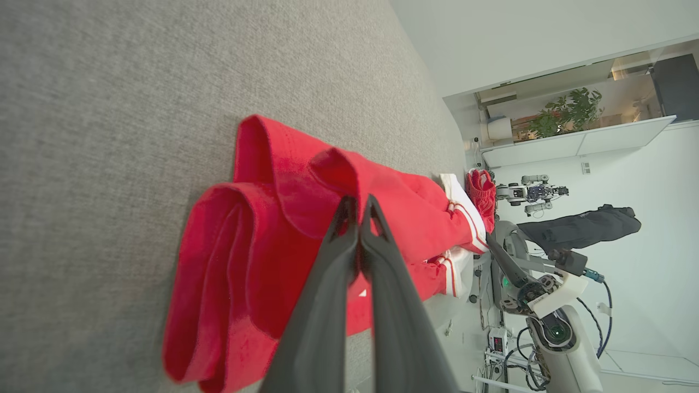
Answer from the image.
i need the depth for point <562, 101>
Approx. 351.1 cm.

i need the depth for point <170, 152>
Approx. 10.3 cm.

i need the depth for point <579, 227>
Approx. 157.2 cm.

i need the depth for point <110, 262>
Approx. 8.7 cm.

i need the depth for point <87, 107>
Approx. 8.2 cm.

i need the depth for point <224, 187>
Approx. 10.8 cm.

